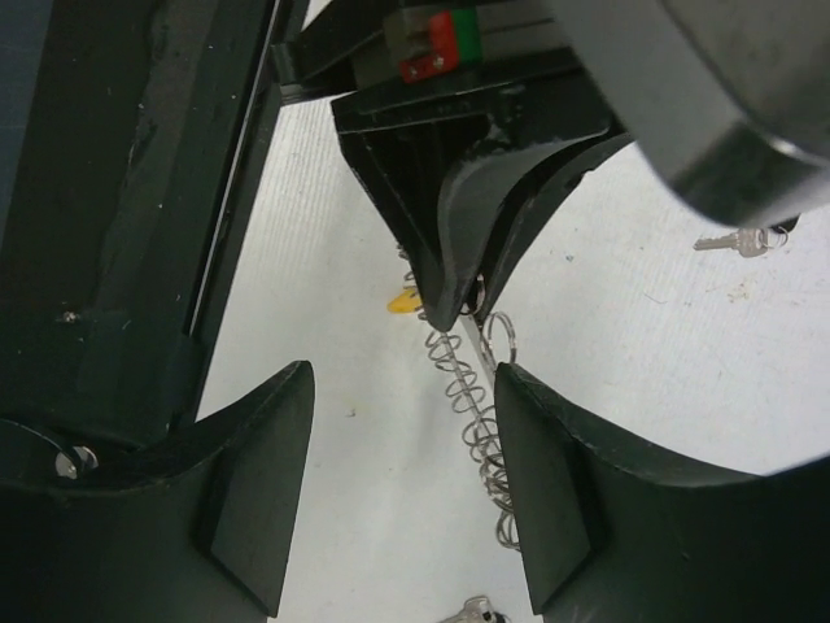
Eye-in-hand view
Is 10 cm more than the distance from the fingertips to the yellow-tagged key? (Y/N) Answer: N.
